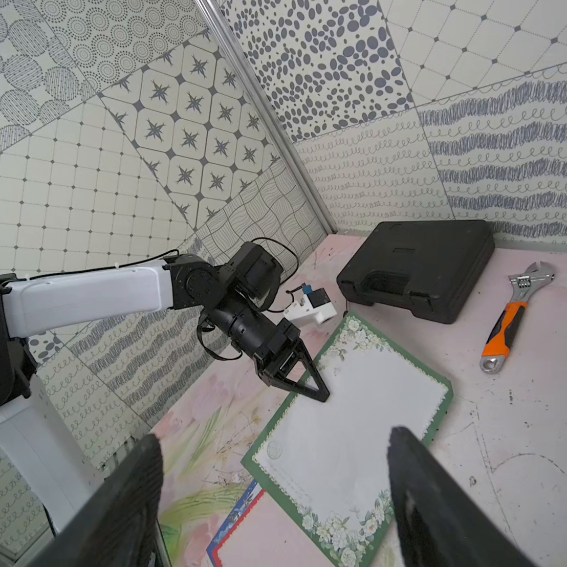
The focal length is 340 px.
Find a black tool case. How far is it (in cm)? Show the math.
Position in the image: (416, 265)
Opposite edges: (359, 248), (479, 275)
Span in the image = sqrt((479 - 359)^2 + (275 - 248)^2) = 123 px
True span ≈ 22.6 cm
Depth = focal length * true span / span in the image = 340 * 22.6 / 123 = 62.5 cm
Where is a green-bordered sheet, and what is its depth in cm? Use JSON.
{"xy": [318, 455], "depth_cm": 45.8}
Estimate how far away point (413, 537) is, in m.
0.08
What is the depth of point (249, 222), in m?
0.91
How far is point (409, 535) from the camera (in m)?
0.08
